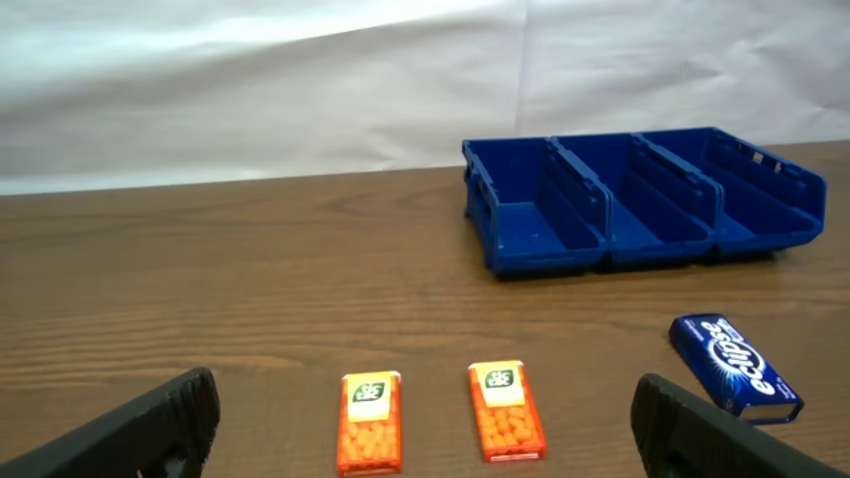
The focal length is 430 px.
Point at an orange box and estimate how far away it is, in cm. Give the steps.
Pixel: (502, 398)
Edges: (477, 416), (536, 405)
Size in the image = sqrt((536 - 477)^2 + (416 - 405)^2) = 60 px
True size: about 3.8 cm
Distance = focal length * true size / size in the image = 430 * 3.8 / 60 = 27.2 cm
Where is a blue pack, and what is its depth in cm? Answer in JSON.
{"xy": [748, 389], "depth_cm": 25.8}
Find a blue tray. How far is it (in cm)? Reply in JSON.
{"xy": [654, 198], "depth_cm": 44.6}
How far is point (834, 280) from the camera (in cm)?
38.2
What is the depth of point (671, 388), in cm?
8.3
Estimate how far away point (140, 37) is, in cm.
50.0
